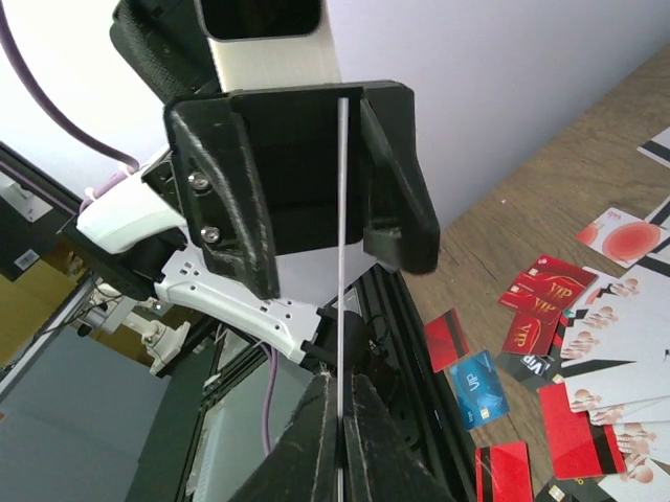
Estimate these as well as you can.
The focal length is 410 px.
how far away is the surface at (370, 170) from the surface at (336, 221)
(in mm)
32

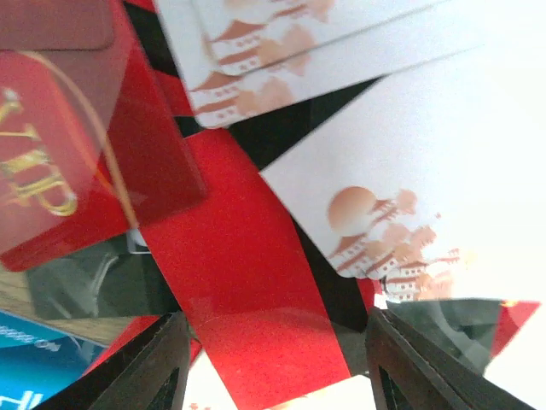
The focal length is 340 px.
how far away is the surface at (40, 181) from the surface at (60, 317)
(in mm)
36

